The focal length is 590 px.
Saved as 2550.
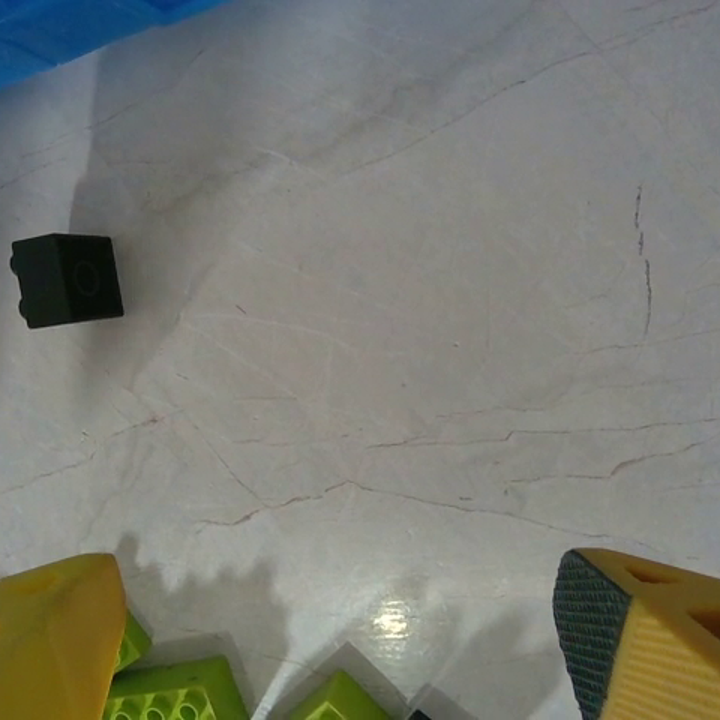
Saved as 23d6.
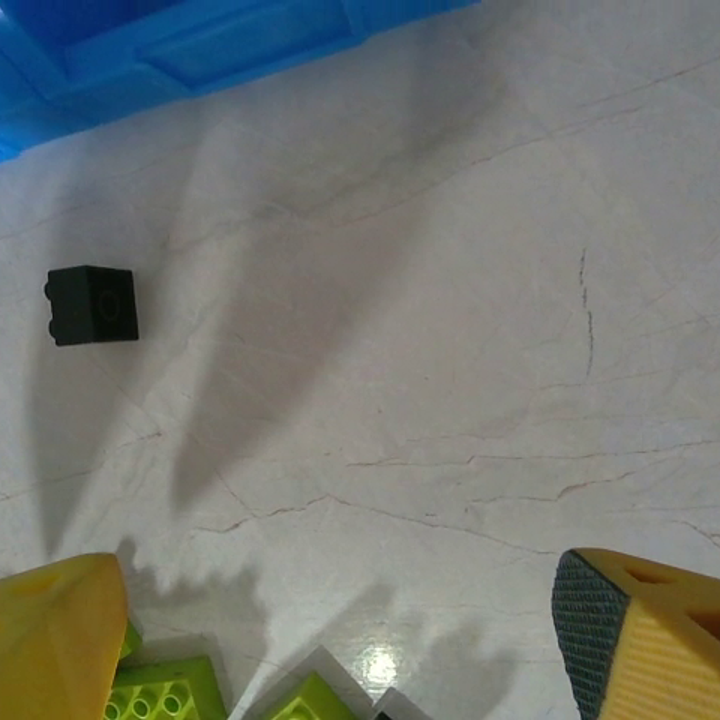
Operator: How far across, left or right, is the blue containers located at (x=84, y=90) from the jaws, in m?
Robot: 0.090 m to the left
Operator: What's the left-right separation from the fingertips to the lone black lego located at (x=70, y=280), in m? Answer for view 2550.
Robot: 0.094 m to the left
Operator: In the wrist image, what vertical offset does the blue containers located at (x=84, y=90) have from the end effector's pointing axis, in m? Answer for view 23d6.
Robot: 0.067 m up
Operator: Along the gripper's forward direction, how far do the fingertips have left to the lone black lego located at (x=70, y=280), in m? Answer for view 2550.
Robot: around 0.131 m
